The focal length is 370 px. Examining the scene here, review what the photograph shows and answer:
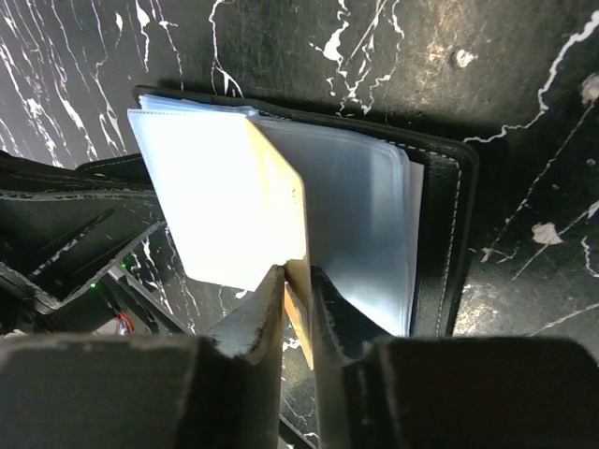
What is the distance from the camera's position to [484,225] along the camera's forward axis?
0.335 feet

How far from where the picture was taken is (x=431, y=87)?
3.64 inches

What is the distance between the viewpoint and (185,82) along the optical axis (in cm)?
15.6

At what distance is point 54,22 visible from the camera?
206mm

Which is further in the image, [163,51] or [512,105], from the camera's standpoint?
[163,51]

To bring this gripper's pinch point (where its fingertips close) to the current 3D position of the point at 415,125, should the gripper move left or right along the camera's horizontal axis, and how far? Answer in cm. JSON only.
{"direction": "right", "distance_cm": 3.3}

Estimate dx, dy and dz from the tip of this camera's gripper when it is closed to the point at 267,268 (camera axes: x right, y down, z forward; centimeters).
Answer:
(-1.5, 0.0, 2.3)

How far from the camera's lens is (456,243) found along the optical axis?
11.1 cm

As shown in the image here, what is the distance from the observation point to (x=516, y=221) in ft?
0.32

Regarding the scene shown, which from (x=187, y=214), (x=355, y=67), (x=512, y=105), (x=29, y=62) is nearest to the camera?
(x=512, y=105)

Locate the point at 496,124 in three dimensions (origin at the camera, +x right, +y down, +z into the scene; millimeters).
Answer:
(46, -25, 87)

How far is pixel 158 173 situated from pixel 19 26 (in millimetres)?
175

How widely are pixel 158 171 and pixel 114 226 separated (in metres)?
0.05

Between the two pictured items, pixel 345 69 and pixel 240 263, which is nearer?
pixel 345 69

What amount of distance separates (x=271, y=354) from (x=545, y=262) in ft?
0.25

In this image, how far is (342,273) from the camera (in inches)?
5.46

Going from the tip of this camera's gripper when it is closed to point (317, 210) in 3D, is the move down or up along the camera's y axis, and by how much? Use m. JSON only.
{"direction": "up", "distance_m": 0.026}

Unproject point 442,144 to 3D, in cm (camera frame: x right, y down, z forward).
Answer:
(3.7, -2.3, 9.8)

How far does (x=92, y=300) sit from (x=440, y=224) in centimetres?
43.4

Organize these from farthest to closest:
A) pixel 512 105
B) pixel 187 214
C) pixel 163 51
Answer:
1. pixel 187 214
2. pixel 163 51
3. pixel 512 105

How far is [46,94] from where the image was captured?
272 mm

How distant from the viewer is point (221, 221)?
0.561 ft

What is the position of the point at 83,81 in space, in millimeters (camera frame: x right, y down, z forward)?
(-133, -89, 220)

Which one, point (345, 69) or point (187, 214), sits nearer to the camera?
point (345, 69)

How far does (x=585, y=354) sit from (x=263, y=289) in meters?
0.09

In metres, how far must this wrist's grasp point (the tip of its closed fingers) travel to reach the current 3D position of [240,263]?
0.04

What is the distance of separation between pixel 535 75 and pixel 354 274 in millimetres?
82
